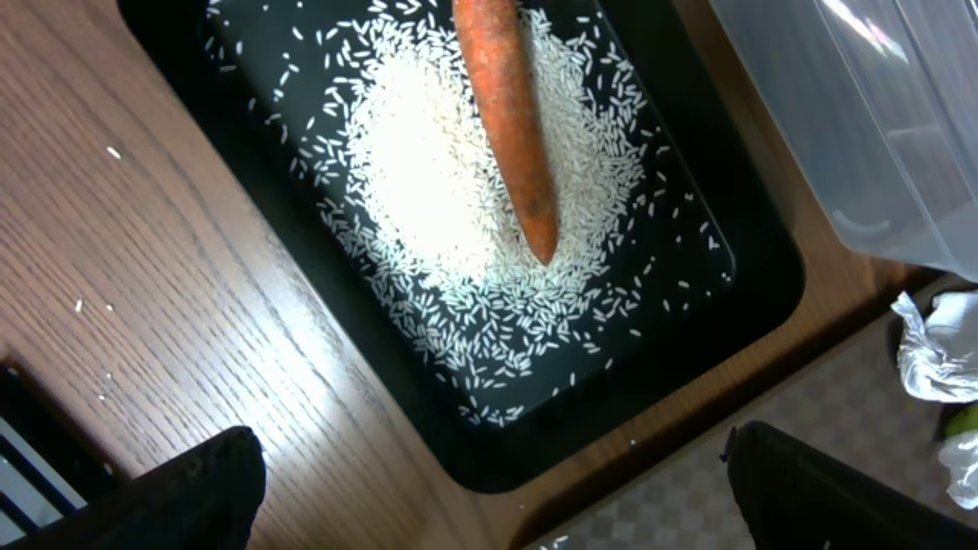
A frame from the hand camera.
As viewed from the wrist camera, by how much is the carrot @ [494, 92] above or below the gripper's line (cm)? 4.9 cm up.
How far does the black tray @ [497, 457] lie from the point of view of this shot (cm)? 25.1 cm.
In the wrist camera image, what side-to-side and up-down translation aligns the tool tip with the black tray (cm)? That's 0.3 cm to the right and 12.1 cm down.
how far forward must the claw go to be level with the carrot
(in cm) Roughly 15.6 cm.
